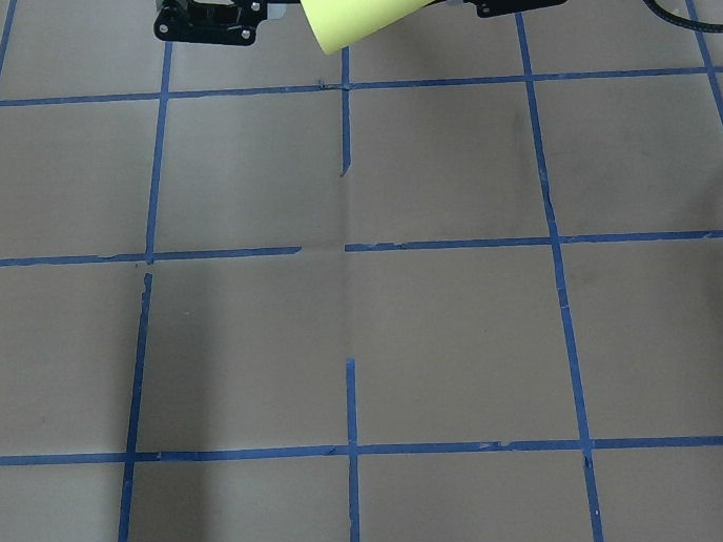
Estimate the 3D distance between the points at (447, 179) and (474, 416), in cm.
29.6
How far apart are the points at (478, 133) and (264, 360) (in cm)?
39.8
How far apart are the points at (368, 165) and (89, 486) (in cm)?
49.6
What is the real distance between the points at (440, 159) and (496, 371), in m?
0.281
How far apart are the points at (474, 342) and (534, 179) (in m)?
0.226
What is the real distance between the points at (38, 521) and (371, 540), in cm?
35.0
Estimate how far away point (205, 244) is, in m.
0.897
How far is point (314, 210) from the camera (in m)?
0.908
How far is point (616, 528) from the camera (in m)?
0.741
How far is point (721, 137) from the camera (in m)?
0.915
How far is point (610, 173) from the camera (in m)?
0.907
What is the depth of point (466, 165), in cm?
91.9
